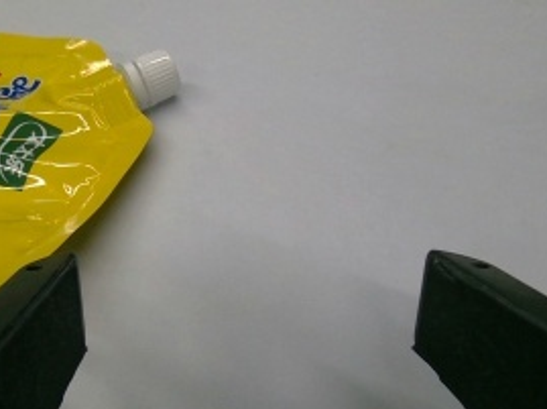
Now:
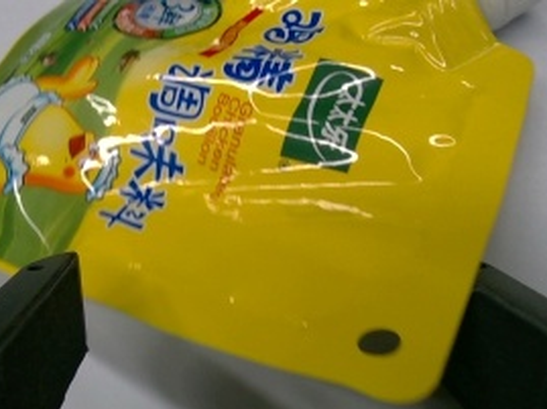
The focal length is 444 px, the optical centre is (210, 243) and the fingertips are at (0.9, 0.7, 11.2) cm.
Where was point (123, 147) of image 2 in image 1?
out of view
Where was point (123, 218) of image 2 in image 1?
out of view
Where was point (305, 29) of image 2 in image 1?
[25, 91]
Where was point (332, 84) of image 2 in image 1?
[24, 130]
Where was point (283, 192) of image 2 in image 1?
out of view
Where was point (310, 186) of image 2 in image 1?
out of view
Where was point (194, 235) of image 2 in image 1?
out of view
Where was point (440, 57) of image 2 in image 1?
[104, 120]
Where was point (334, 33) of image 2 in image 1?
[38, 96]
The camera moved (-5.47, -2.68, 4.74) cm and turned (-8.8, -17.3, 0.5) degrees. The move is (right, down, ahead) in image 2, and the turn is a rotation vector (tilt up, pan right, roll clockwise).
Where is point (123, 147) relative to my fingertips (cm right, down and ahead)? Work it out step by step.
Match in image 1: out of view, so can't triangulate
Depth ~ 14.4 cm
Right of the camera = (x - centre x) * depth / focal length = (123 - 210) * 14.4 / 444 = -2.8 cm
Down from the camera = (y - centre y) * depth / focal length = (147 - 243) * 14.4 / 444 = -3.1 cm
From the fingertips = (right, down, depth) - fingertips = (-2.8, -3.1, 14.4) - (0.9, 0.7, 11.2) = (-3.7, -3.8, 3.2) cm
Would closing now pinch that exact spot? no
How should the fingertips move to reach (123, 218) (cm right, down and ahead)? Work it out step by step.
Match in image 1: out of view, so can't triangulate
Depth ~ 13.9 cm
Right of the camera = (x - centre x) * depth / focal length = (123 - 210) * 13.9 / 444 = -2.7 cm
Down from the camera = (y - centre y) * depth / focal length = (218 - 243) * 13.9 / 444 = -0.8 cm
From the fingertips = (right, down, depth) - fingertips = (-2.7, -0.8, 13.9) - (0.9, 0.7, 11.2) = (-3.6, -1.5, 2.7) cm
Would closing now pinch that exact spot? no
